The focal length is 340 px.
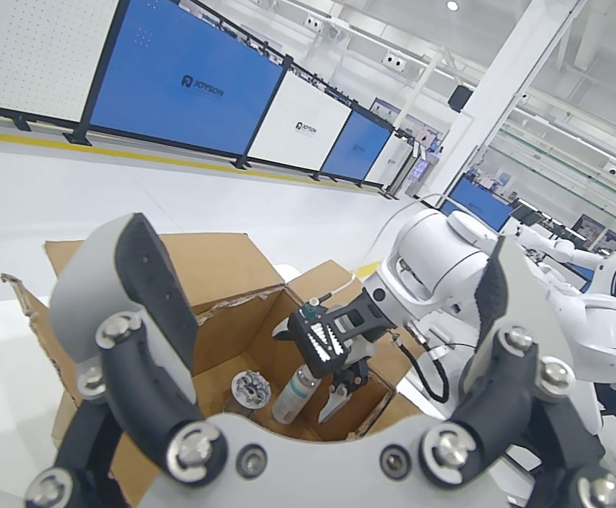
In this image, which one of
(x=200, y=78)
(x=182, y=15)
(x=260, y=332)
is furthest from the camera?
(x=200, y=78)

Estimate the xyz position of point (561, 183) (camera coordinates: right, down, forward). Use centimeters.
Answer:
(635.1, -174.7, 801.0)

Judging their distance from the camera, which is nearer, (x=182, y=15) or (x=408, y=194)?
(x=182, y=15)

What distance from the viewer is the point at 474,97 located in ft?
20.094

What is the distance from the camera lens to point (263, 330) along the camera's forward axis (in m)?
0.599

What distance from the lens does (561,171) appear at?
26.035ft

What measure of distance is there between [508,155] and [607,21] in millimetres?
3659

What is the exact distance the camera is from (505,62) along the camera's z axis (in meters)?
5.715

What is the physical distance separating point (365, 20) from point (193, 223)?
310.34 inches

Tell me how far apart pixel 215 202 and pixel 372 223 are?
7.173 ft

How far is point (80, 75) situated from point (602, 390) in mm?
3715

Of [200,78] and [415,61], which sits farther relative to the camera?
[415,61]

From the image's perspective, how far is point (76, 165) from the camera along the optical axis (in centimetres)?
202.5

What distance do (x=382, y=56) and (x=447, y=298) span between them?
350.22 inches

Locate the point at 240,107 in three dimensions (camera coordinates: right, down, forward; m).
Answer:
(-0.627, -1.348, 3.066)

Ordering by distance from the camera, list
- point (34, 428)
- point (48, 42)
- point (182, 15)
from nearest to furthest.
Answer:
point (34, 428)
point (48, 42)
point (182, 15)

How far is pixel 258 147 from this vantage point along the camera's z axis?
3542 millimetres

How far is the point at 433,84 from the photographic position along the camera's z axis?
760.6 centimetres

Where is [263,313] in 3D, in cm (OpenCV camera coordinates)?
(-7.3, 9.8, 58.2)

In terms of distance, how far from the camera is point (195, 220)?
7.253ft

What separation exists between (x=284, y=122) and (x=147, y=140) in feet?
4.721

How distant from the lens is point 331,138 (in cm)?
429.3

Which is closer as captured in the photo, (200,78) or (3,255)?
(3,255)
